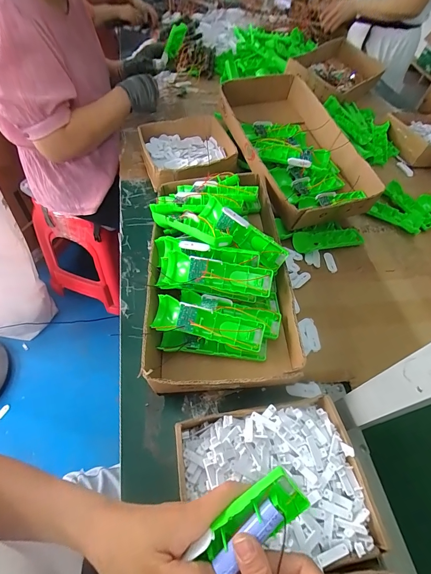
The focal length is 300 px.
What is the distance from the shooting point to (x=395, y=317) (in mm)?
577

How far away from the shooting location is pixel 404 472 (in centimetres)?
68.1

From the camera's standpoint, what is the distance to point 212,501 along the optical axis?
263 mm

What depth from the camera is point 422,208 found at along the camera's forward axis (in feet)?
2.363

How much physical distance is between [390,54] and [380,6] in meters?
0.195

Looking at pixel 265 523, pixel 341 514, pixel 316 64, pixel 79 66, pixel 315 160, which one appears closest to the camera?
pixel 265 523

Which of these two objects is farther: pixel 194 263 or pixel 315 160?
pixel 315 160

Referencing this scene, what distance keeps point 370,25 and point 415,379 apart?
1.505 meters

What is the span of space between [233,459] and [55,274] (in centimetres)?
116.0

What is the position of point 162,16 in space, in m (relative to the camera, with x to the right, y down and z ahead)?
(-0.222, -1.134, 1.266)

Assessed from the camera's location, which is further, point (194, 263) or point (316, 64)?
point (316, 64)

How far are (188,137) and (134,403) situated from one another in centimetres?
67.2

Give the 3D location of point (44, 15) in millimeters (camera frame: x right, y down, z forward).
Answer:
(-297, -472, 526)

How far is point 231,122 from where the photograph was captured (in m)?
0.705

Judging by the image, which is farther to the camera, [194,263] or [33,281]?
[33,281]

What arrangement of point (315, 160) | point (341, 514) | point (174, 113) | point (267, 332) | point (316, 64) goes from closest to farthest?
point (341, 514), point (267, 332), point (315, 160), point (174, 113), point (316, 64)

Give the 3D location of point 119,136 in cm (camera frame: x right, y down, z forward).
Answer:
(-25.6, -40.2, 80.6)

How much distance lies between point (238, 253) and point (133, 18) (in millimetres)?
1252

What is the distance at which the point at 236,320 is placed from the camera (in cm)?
44.4

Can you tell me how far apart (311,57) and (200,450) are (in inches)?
47.95

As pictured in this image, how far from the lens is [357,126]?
892 mm

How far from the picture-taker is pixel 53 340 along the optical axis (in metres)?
1.248

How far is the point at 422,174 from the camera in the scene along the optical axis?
0.846m
